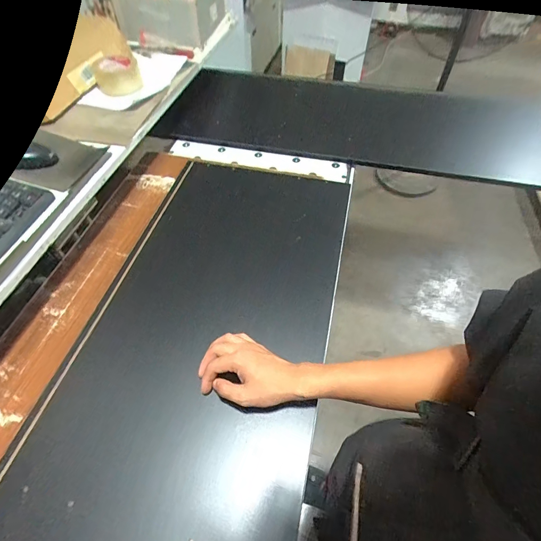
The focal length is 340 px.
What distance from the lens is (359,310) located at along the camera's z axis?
1657 mm

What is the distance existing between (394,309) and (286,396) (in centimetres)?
135.5

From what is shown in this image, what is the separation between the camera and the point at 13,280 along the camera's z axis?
1.731 ft

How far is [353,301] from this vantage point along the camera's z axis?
1.683 meters

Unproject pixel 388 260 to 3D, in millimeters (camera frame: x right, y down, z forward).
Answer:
(626, -52, 1811)

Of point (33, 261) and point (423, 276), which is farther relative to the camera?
point (423, 276)

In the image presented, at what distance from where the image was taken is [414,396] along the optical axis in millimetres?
429

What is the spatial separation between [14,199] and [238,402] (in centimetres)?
47.5

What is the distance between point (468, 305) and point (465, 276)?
0.208 m

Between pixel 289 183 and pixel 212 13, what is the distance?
542 millimetres

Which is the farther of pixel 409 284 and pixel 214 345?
pixel 409 284

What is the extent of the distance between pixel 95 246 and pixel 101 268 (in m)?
0.061

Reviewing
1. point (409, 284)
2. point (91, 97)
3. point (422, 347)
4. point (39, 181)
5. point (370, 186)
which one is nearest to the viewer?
point (39, 181)

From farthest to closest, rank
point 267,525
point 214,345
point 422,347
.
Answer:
point 422,347 → point 214,345 → point 267,525

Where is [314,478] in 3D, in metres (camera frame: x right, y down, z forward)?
(0.153, 0.723, 1.192)

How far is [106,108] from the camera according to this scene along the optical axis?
2.528ft

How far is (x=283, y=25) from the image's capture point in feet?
5.462

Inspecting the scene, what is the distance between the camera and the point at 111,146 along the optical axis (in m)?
0.690

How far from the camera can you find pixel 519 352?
9.05 inches

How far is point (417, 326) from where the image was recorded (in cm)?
162.5

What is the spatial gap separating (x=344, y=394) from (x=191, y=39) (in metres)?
0.903

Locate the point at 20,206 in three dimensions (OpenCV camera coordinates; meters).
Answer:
(-0.400, -0.103, 0.549)
